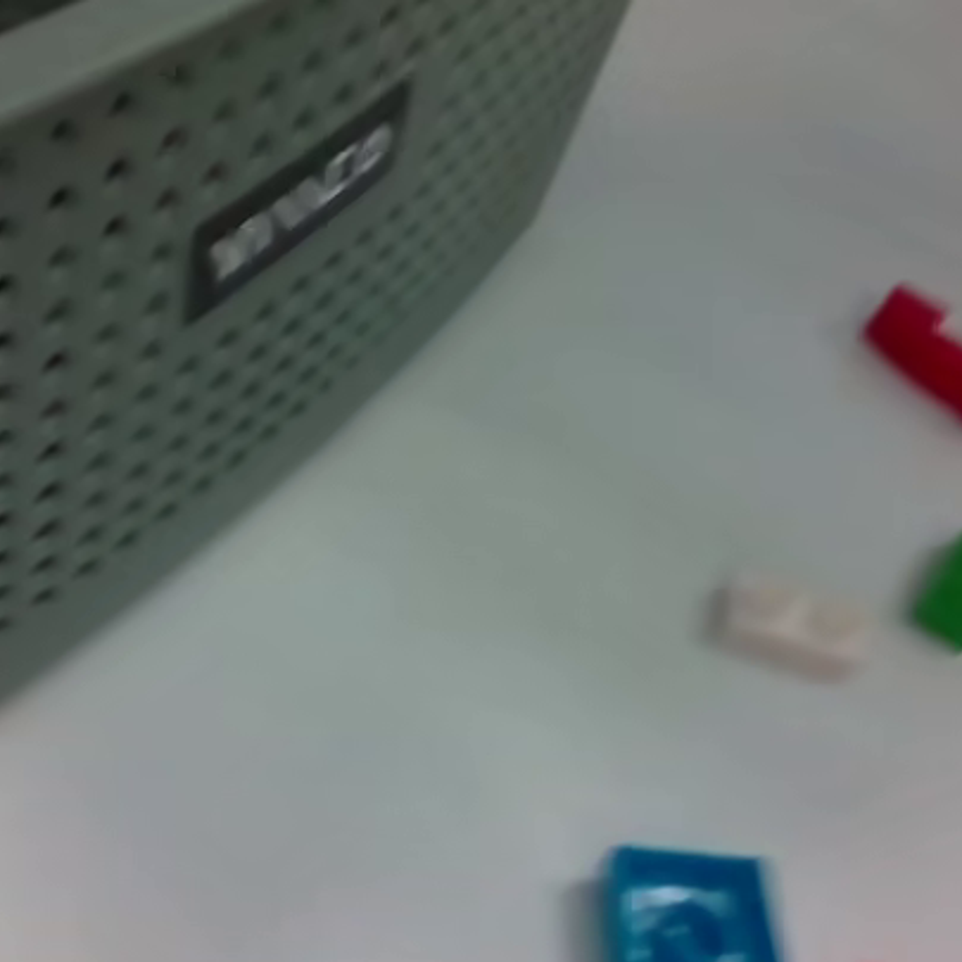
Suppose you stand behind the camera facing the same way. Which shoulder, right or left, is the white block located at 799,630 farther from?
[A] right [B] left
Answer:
B
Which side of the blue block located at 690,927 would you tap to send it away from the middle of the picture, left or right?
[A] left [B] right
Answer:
A
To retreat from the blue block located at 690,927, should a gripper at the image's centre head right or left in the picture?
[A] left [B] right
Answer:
A
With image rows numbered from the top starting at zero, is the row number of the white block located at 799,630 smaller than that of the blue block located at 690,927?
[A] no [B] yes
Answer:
B
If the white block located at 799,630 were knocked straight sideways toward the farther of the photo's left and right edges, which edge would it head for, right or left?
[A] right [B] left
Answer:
B
